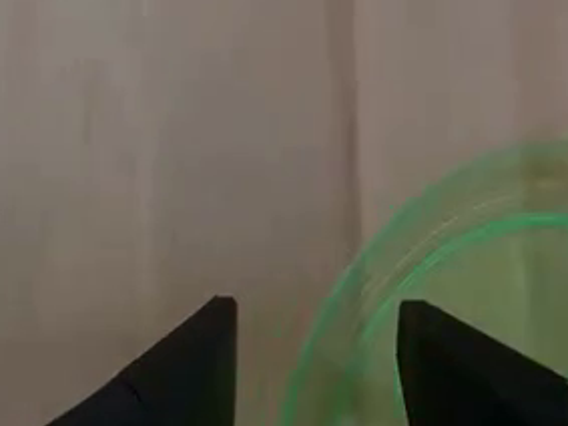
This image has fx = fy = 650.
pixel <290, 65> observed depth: 14.1 cm.
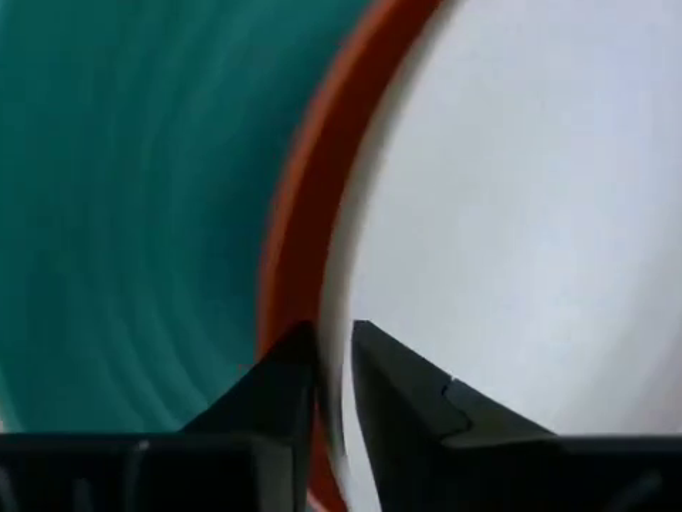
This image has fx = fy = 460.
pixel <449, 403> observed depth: 6.8 cm.
